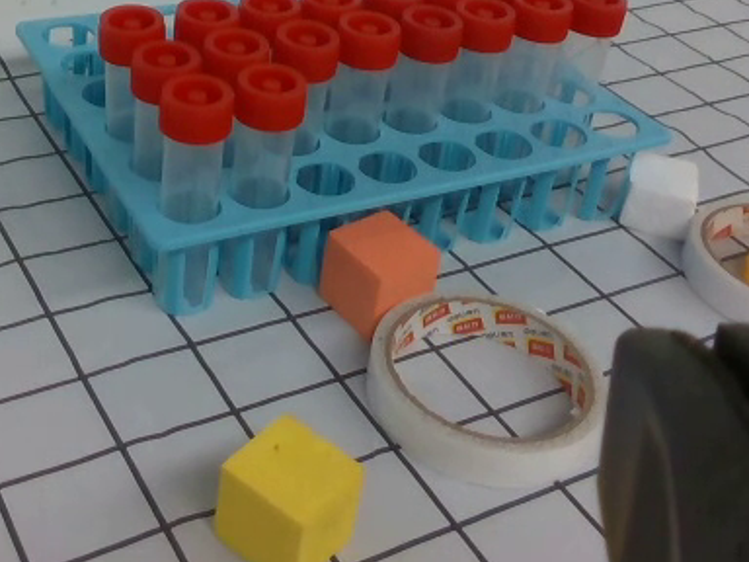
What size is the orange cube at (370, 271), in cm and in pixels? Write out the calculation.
Physical span ~ 4.8 cm
Edge pixels: (334, 308), (412, 230)
Apparent span = sqrt((412 - 334)**2 + (308 - 230)**2) = 110 px
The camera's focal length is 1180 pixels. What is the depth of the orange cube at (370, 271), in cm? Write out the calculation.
Distance from the camera = focal length * physical span / apparent span = 1180 * 4.8 / 110 = 51.5 cm
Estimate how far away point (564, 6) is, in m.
0.559
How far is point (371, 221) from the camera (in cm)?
51.5
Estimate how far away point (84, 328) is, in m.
0.490
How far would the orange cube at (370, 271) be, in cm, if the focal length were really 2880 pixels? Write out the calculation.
Distance from the camera = focal length * physical span / apparent span = 2880 * 4.8 / 110 = 125.7 cm
